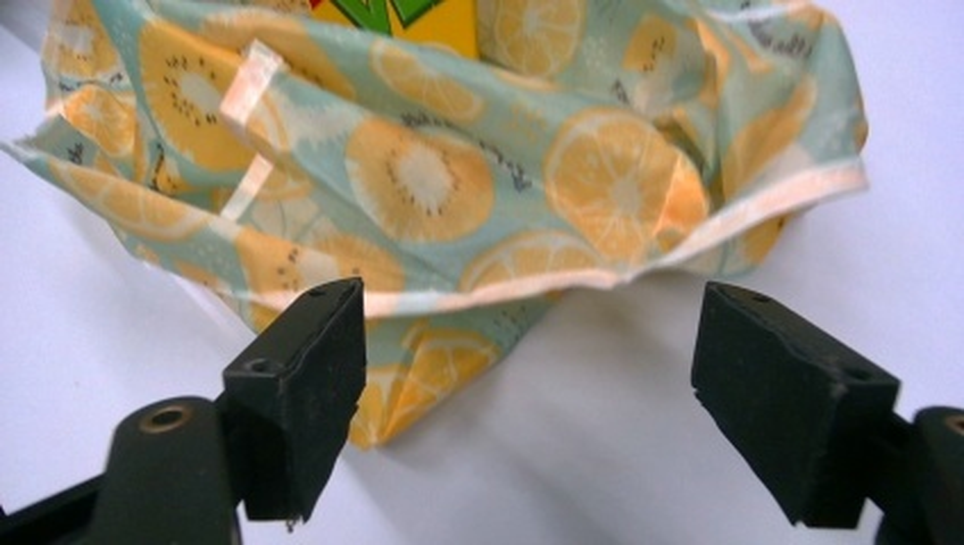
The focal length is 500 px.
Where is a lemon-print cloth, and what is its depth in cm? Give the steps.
Location: (292, 151)
Endpoints: (435, 48), (435, 403)
Size in pixels = 403 − 48 = 355 px
Real size ≈ 9.9 cm
Depth = focal length × real size ÷ size in pixels = 500 × 9.9 ÷ 355 = 13.9 cm
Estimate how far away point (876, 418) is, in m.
0.065
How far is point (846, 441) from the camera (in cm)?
6.6
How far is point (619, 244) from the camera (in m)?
0.138
